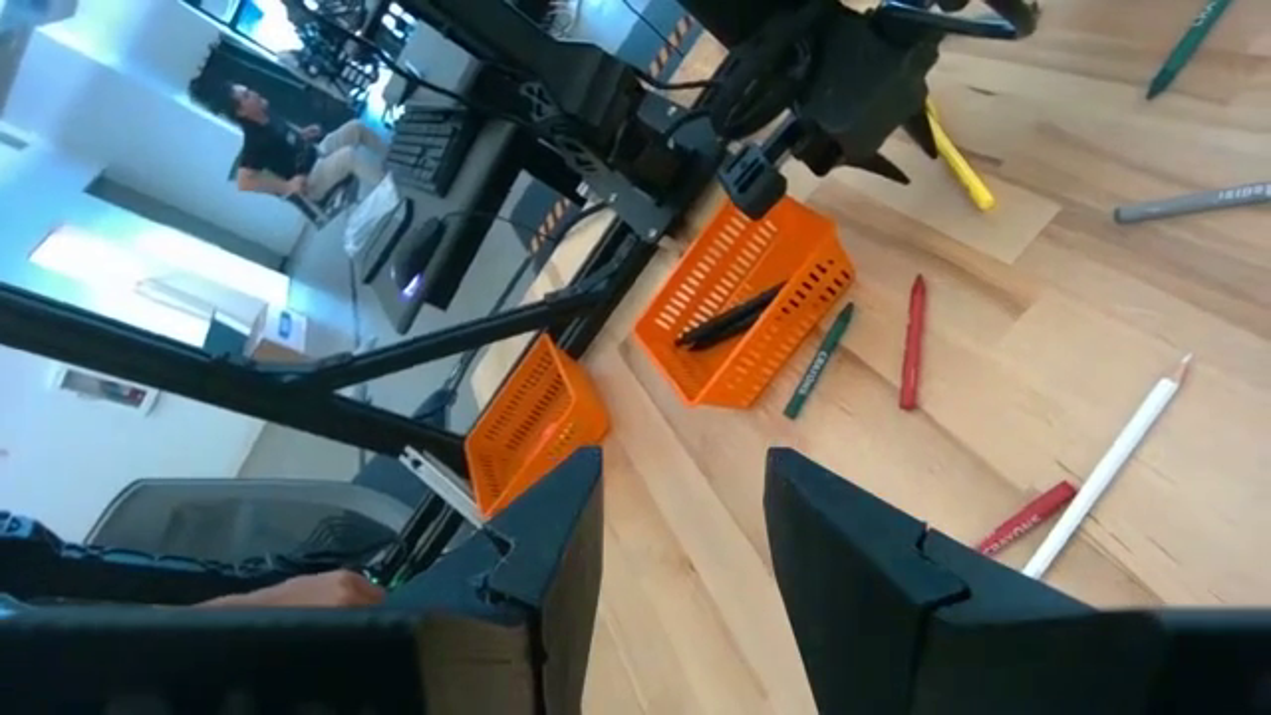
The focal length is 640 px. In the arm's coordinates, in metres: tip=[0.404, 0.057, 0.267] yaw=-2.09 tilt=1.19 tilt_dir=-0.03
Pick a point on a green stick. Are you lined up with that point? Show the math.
Green stick: pixel (819, 362)
Going straight down, the gripper lands at: (1167, 663)
Offset right in the image ≈ -0.117 m
Offset up in the image ≈ 0.201 m
Image right, in the arm's axes = (cos(yaw), sin(yaw)) = (cos(-2.09), sin(-2.09)) = (-0.496, -0.868)
Image up, in the arm's axes = (-sin(yaw), cos(yaw)) = (0.868, -0.496)
Move = offset right · image right + offset up · image up = -0.117 · (-0.496, -0.868) + 0.201 · (0.868, -0.496) = (0.233, 0.002) m
New position = tip + move = (0.404, 0.057) + (0.233, 0.002) = (0.637, 0.059) m
Distance to move = √(0.233² + 0.002²) = 0.233 m
Lined up (within 0.02 m)? 0.233 ≥ 0.02, so no
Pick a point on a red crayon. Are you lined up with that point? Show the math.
Red crayon: pixel (914, 342)
Going straight down, the gripper lands at: (1167, 663)
Offset right in the image ≈ -0.055 m
Offset up in the image ≈ 0.184 m
Image right, in the arm's axes = (cos(yaw), sin(yaw)) = (cos(-2.09), sin(-2.09)) = (-0.496, -0.868)
Image up, in the arm's axes = (-sin(yaw), cos(yaw)) = (0.868, -0.496)
Move = offset right · image right + offset up · image up = -0.055 · (-0.496, -0.868) + 0.184 · (0.868, -0.496) = (0.187, -0.044) m
New position = tip + move = (0.404, 0.057) + (0.187, -0.044) = (0.591, 0.013) m
Distance to move = √(0.187² + (-0.044)²) = 0.192 m
Lined up (within 0.02 m)? 0.192 ≥ 0.02, so no
